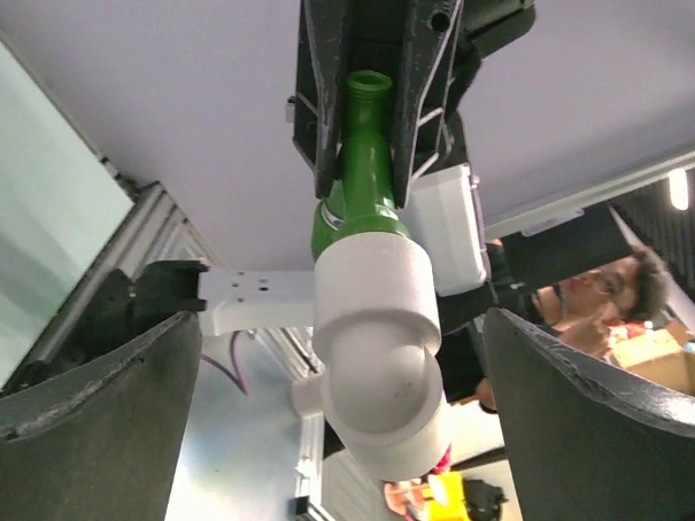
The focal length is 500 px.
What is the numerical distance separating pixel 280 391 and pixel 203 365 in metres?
0.231

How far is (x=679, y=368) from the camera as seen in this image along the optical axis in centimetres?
392.4

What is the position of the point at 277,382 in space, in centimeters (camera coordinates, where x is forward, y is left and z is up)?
(93.2, 13.2, -23.0)

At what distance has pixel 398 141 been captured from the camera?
0.608ft

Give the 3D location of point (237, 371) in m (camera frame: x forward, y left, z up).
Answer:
(0.819, 0.183, -0.184)

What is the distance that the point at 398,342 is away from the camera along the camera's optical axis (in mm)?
132

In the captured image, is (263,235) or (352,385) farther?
(263,235)

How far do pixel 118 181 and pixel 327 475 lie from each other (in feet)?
8.373

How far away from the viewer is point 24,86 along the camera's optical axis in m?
0.600

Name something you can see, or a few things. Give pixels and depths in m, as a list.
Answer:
- white elbow fitting [377, 326]: 0.133 m

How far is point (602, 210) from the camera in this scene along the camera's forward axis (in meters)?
0.845

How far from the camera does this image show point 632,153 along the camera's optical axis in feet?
2.458

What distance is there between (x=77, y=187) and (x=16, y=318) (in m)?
0.208

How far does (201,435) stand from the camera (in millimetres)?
675

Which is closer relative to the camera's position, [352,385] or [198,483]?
[352,385]

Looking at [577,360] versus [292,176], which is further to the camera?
[292,176]

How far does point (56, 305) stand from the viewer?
531mm

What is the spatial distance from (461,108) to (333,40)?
1.802 feet
